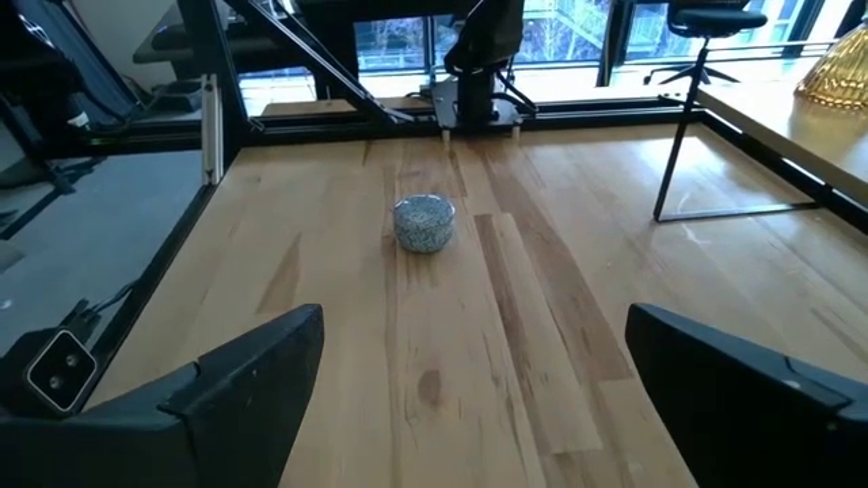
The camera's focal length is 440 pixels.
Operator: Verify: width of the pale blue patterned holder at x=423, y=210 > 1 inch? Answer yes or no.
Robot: yes
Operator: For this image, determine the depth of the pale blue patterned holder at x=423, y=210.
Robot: Approximately 0.442 metres.
